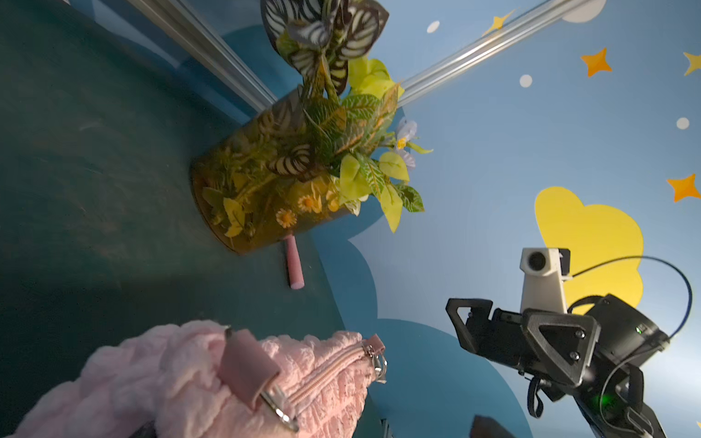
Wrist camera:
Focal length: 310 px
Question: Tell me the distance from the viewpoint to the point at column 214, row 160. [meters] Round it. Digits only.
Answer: 0.36

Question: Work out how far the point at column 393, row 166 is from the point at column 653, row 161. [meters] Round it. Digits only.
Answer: 0.67

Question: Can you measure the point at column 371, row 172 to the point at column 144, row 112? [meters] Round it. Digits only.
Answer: 0.25

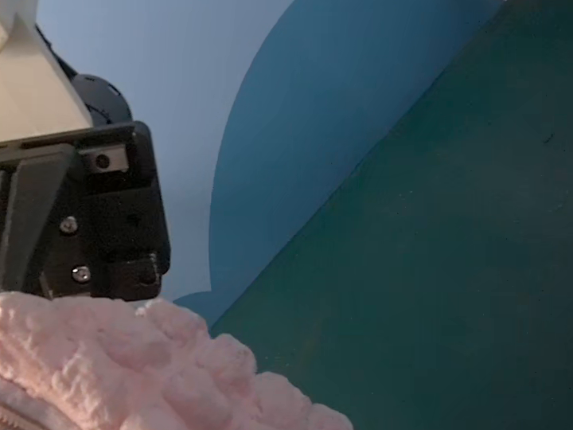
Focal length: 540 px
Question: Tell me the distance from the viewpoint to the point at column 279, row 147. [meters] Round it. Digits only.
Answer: 0.78

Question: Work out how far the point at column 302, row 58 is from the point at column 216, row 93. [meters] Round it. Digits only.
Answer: 0.12

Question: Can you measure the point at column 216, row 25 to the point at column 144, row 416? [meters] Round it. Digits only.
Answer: 0.65

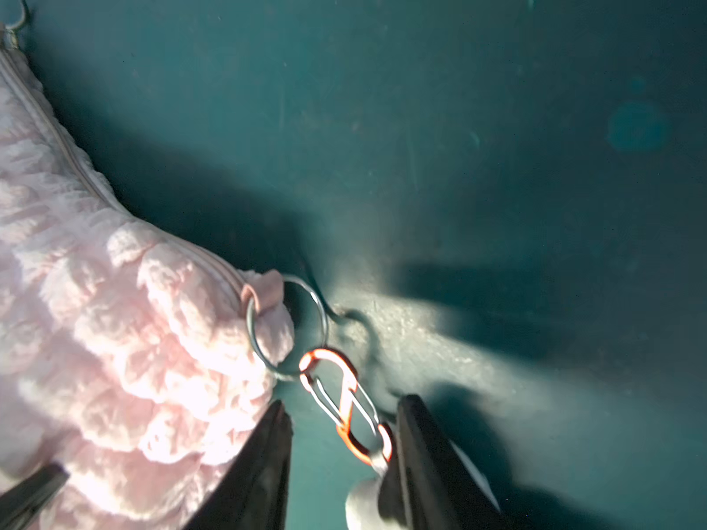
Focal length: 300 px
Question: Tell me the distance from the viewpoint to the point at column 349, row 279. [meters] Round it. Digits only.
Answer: 0.13

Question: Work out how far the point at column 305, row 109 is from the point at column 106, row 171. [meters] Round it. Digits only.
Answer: 0.15

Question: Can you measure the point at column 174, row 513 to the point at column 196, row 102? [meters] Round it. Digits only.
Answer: 0.18

